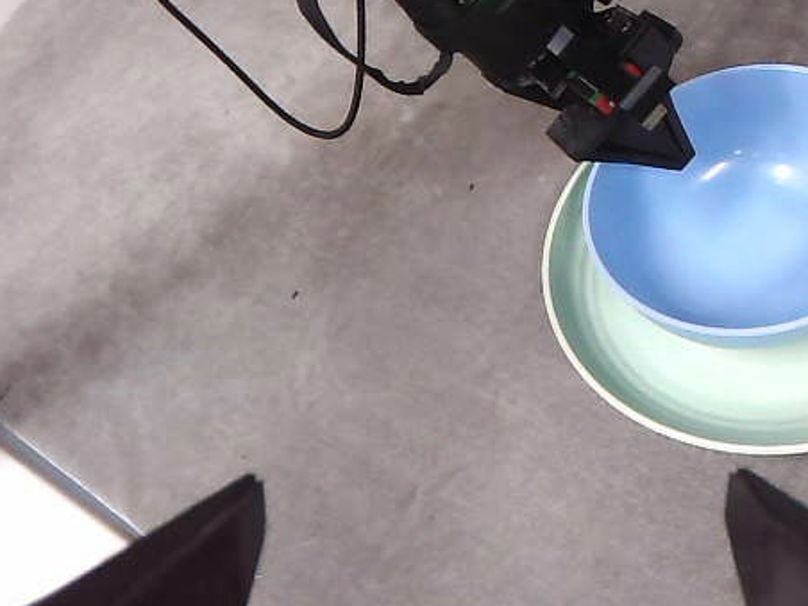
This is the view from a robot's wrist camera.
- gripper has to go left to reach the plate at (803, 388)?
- nope
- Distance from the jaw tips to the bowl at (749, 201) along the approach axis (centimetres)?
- 28.6 centimetres
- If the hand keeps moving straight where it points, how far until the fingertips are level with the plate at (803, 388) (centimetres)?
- 20.4 centimetres
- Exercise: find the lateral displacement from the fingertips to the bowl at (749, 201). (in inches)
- right by 4.9 inches
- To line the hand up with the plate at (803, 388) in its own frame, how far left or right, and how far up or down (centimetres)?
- right by 13.1 centimetres, down by 8.6 centimetres
